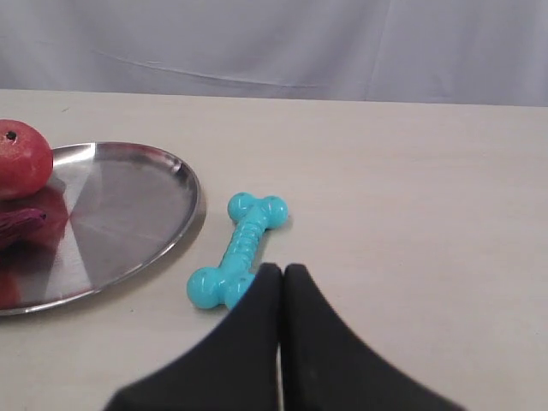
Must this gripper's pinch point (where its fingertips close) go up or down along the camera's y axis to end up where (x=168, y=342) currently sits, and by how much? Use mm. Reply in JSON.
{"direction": "down", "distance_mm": 78}

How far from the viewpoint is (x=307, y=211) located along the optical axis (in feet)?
1.43

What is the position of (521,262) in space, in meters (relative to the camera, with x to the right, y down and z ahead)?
(0.219, 0.065, 0.376)

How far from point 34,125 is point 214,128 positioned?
0.26 m

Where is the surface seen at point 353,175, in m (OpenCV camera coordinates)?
(0.094, -0.015, 0.494)

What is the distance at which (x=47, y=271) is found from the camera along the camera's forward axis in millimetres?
364

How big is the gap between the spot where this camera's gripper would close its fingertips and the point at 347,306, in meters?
0.23

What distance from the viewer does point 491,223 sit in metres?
0.42

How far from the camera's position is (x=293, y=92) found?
0.92 m

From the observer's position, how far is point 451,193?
1.524 feet

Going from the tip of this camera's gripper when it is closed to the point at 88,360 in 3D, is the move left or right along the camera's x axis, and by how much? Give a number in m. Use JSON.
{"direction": "left", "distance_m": 0.130}

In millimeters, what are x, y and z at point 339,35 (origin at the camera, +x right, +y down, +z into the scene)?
(133, -306, 848)

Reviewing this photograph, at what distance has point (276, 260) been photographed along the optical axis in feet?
1.24

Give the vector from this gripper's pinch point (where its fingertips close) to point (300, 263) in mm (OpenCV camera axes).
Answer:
(23, 33, 254)

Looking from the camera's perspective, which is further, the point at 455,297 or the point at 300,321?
the point at 455,297

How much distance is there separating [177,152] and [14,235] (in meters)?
0.21

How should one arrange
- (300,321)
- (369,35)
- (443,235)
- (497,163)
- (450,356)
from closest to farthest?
(300,321)
(450,356)
(443,235)
(497,163)
(369,35)

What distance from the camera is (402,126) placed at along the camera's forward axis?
60.3cm

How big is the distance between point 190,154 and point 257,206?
0.571 ft

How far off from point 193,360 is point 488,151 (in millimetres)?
557

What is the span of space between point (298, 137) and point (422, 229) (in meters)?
0.22

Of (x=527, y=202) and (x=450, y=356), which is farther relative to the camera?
(x=527, y=202)

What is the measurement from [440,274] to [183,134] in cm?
37.7

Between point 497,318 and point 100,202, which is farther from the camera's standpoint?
point 100,202

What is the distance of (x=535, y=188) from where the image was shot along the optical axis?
1.544 feet

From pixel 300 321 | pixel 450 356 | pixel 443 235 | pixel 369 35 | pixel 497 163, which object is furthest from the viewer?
pixel 369 35

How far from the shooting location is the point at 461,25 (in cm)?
81.6
